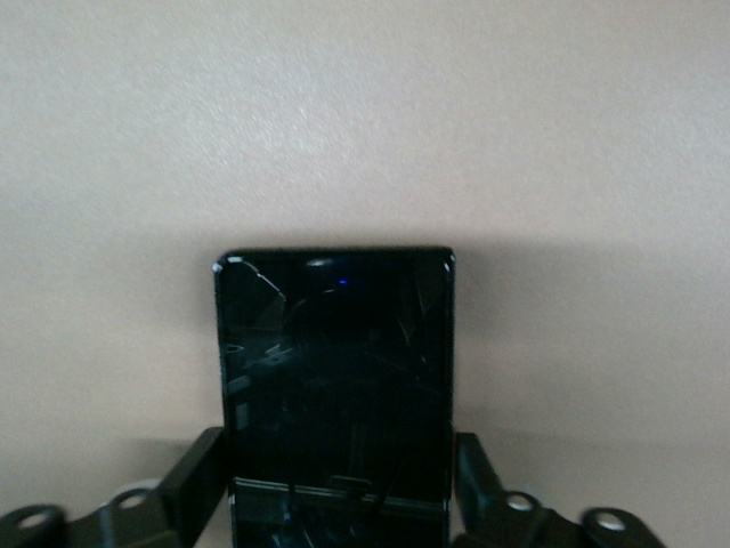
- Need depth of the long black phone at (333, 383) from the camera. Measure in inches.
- approx. 5.0 in
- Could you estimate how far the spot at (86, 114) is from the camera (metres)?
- approx. 0.130 m
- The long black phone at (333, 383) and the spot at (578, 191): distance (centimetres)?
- approx. 9.6 cm
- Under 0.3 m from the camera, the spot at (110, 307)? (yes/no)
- yes
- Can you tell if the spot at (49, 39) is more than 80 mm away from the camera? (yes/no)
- yes
